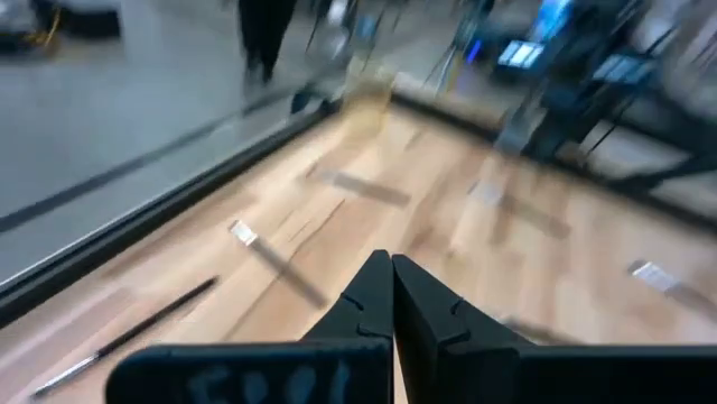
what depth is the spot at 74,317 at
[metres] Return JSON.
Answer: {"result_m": 0.265}
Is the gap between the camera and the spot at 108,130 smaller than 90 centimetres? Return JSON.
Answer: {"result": false}
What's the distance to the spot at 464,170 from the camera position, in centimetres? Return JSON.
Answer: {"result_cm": 52.4}
